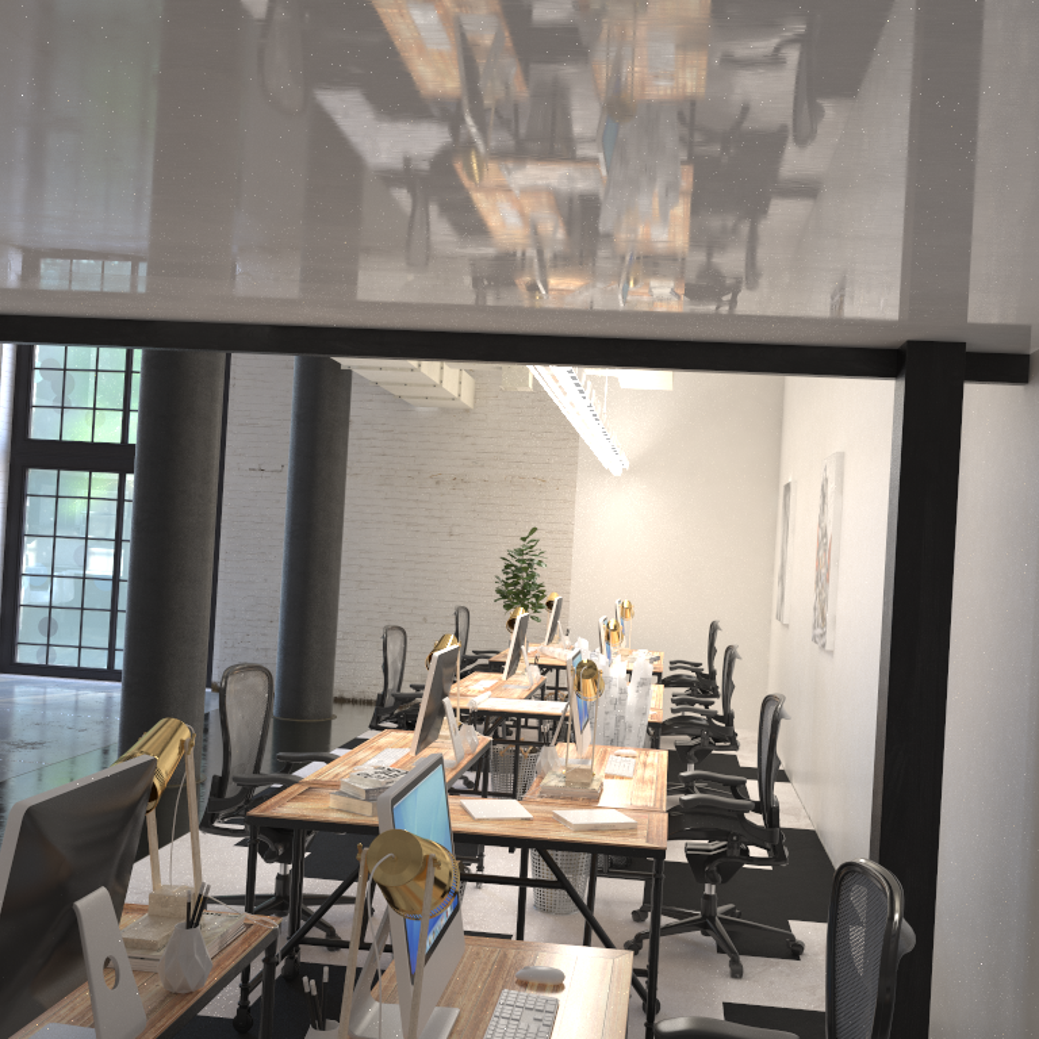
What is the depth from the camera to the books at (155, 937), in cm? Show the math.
Opposite edges: (122, 933), (245, 926)
Physical size across the line of sight: about 27.1 cm
Apparent size = sqrt((245 - 122)^2 + (933 - 926)^2) = 123 px
Focal length: about 1200 px
Distance from the camera = focal length * physical size / apparent size = 1200 * 27.1 / 123 = 264.4 cm
